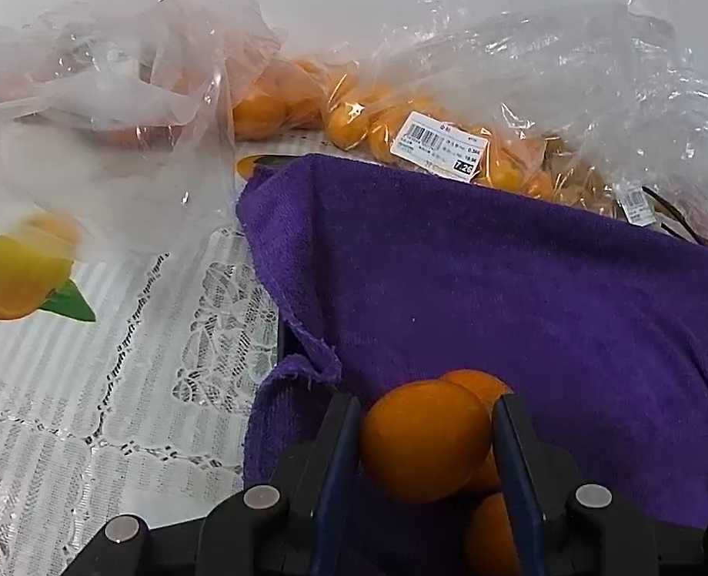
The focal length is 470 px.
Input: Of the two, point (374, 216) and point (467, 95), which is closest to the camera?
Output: Point (374, 216)
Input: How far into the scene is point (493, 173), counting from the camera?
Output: 29.4 centimeters
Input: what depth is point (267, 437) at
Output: 11.7 centimeters
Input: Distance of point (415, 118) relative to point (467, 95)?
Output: 5.3 centimeters
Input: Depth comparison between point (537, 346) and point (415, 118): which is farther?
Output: Point (415, 118)
